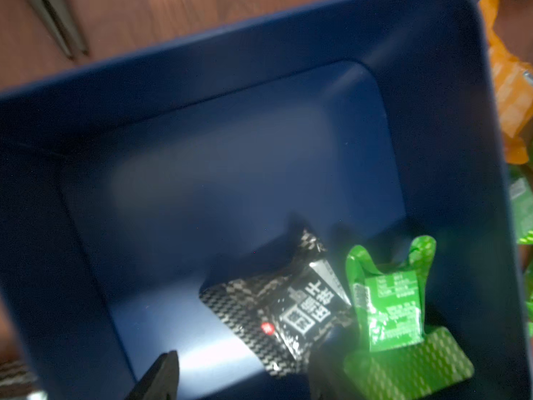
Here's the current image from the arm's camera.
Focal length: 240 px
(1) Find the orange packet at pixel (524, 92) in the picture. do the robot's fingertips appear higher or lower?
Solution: The robot's fingertips are lower in the picture.
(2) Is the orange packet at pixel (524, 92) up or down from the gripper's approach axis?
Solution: Move the gripper up.
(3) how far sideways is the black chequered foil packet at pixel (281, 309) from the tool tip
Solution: I'd say 1.8 cm right.
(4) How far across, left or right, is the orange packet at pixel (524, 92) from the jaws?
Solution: Probably 16.5 cm right.
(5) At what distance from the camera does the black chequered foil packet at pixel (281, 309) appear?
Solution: That's 12.5 cm.
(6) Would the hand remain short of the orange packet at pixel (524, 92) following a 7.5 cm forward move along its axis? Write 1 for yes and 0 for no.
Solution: 1
